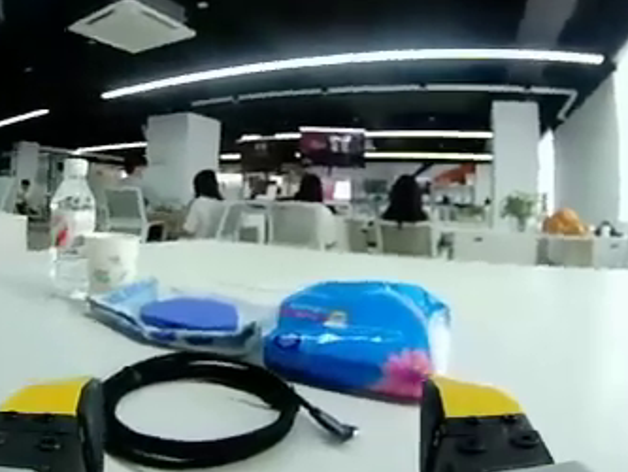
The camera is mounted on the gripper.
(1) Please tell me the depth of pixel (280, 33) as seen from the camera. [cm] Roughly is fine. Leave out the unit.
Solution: 391
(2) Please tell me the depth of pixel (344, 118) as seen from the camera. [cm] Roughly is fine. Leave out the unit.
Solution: 534
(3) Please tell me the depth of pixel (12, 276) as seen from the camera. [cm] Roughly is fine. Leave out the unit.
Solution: 50
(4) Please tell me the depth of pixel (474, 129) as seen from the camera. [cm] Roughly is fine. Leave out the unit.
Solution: 522
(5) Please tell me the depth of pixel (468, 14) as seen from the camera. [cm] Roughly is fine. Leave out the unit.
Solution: 339
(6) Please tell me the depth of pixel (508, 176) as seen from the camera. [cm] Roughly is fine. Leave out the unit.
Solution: 502
